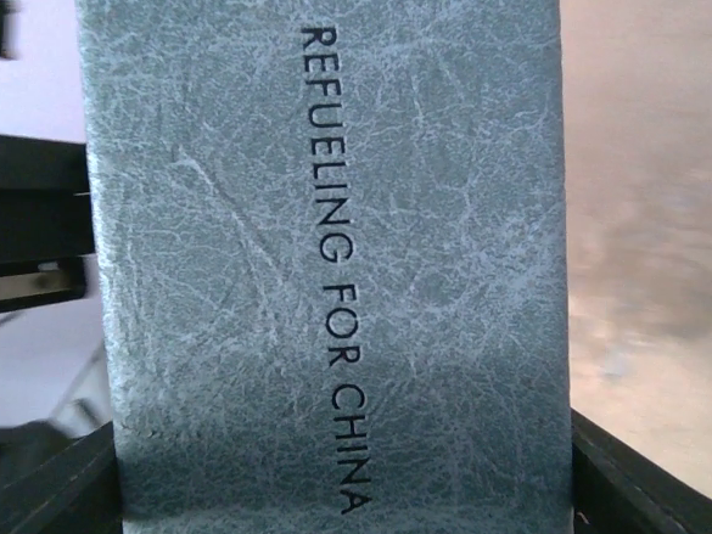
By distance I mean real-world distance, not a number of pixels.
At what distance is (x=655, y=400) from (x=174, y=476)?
235 mm

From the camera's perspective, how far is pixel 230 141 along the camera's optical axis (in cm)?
6.7

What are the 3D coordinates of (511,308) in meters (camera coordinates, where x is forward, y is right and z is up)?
(0.071, 0.023, -0.006)

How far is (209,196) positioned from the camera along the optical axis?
0.067 meters

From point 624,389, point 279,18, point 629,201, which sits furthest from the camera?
point 629,201

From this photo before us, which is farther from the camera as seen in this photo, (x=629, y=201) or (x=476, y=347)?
(x=629, y=201)

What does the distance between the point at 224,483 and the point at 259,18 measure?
0.067 metres

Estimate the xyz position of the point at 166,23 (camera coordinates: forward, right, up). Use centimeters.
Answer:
(6.5, -2.6, 3.4)

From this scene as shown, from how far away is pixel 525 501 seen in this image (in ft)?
0.238

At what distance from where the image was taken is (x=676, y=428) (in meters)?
0.218

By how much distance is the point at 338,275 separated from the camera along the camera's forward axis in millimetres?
69

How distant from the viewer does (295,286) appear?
6.9cm

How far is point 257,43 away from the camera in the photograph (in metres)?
0.066

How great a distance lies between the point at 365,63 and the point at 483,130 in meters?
0.019

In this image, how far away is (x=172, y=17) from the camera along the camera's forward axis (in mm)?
65

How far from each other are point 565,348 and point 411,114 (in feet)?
0.137

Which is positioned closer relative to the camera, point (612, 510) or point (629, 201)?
point (612, 510)

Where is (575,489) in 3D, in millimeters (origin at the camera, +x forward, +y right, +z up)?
(78, 36, -36)

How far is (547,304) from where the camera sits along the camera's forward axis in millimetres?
71

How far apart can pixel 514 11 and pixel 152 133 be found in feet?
0.178

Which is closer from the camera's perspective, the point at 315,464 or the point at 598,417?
the point at 315,464

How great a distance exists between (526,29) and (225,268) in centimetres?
5.5

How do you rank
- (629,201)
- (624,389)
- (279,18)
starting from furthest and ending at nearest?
1. (629,201)
2. (624,389)
3. (279,18)
